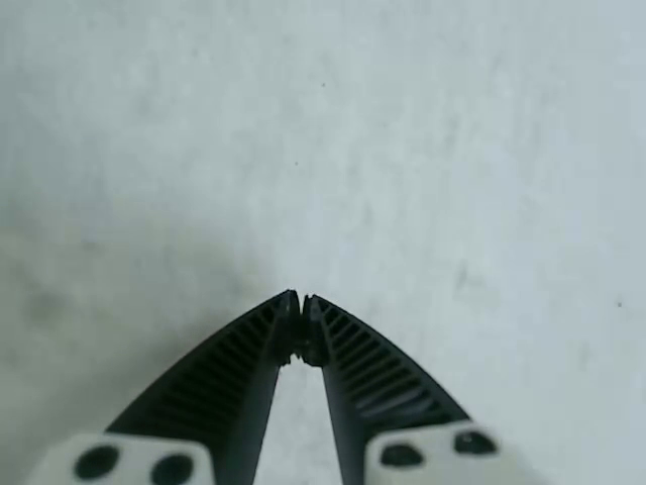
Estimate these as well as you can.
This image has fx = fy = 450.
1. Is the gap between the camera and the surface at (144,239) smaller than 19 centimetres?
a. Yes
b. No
a
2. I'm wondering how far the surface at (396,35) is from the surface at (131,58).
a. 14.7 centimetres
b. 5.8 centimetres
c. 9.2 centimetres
c
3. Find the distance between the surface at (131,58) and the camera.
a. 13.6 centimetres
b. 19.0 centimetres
a
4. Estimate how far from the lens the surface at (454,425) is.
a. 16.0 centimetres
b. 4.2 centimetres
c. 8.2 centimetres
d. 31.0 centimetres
c
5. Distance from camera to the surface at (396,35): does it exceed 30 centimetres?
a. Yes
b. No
b
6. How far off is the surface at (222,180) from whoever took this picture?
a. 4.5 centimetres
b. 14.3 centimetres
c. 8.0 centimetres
b
